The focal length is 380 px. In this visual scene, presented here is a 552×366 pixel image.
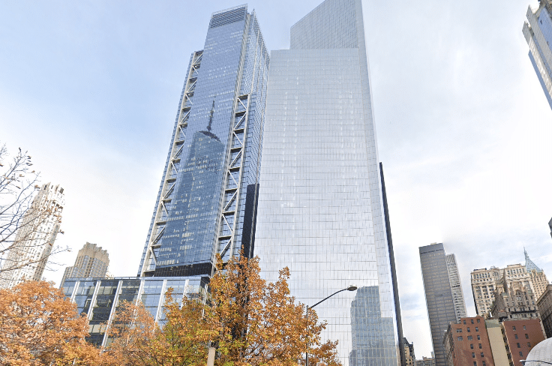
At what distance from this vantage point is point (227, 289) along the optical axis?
21.9 metres

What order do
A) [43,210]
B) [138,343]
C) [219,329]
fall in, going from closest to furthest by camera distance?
[43,210]
[219,329]
[138,343]

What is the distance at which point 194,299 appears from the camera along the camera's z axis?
24.0 meters

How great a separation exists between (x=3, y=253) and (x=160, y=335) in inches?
662

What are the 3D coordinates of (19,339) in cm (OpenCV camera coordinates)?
(-1291, 789, 1911)

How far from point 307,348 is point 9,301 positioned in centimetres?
2023

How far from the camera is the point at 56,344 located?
89.7 feet

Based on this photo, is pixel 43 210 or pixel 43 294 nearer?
pixel 43 210

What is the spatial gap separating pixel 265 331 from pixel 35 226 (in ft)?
42.2

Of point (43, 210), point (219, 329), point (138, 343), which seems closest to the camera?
point (43, 210)

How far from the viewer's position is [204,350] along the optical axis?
22.1m

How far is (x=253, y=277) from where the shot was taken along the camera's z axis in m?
22.9

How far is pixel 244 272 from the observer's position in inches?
918

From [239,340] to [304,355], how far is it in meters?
19.4

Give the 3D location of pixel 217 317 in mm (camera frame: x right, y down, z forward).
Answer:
(-3290, 7571, 21137)

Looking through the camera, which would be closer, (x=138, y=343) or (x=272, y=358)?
(x=272, y=358)

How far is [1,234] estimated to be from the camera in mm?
12764

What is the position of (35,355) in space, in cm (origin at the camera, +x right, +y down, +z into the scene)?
(-1866, 1341, 2950)

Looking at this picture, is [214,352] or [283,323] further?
[283,323]

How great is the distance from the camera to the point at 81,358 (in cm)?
2890

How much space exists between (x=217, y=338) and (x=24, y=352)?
919 cm

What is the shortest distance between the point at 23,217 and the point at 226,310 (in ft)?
38.0

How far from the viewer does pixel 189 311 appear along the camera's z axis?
22600 mm
